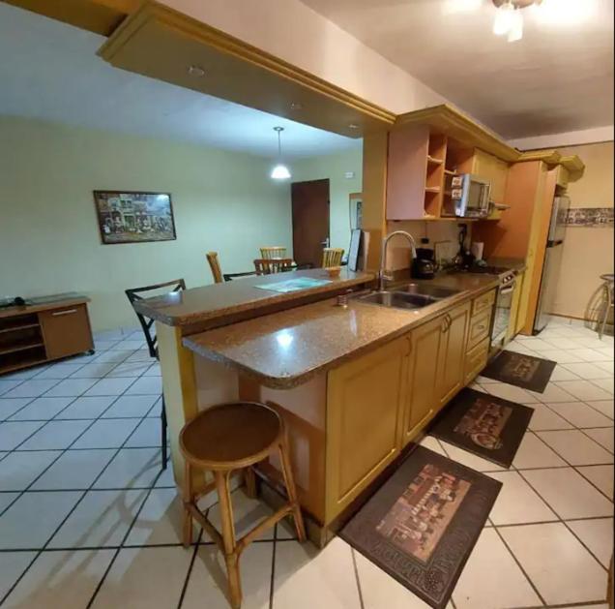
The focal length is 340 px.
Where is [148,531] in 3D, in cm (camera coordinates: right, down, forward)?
(-72, 103, 154)

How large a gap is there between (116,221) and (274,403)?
354cm

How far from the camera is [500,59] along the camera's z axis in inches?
82.3

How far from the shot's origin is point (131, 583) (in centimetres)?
133

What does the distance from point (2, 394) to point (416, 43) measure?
3.89 meters

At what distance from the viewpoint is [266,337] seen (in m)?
1.45

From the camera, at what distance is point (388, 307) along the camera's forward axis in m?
1.88

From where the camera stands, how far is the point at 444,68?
7.46 feet

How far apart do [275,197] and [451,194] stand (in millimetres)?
3748

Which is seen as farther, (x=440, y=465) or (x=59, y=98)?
(x=59, y=98)

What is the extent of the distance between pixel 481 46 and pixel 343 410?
2.19 metres

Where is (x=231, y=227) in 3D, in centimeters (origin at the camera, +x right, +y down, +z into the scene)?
(-117, -119, 523)

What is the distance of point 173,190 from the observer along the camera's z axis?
447cm

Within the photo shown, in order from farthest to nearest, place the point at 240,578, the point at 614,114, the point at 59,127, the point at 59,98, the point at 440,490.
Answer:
the point at 59,127 > the point at 59,98 > the point at 440,490 > the point at 240,578 > the point at 614,114

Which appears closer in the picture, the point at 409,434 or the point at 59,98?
the point at 409,434

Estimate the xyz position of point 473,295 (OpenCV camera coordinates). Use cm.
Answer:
(115, -6, 234)

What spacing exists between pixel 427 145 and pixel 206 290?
1.73 m

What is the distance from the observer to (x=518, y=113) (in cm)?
295

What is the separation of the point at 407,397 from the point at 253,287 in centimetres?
106

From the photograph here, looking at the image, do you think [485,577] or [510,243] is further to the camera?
[510,243]

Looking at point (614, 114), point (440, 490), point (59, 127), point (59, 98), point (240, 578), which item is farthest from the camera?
point (59, 127)

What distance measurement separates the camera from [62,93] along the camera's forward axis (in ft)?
9.03

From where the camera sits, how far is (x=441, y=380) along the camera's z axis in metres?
2.14
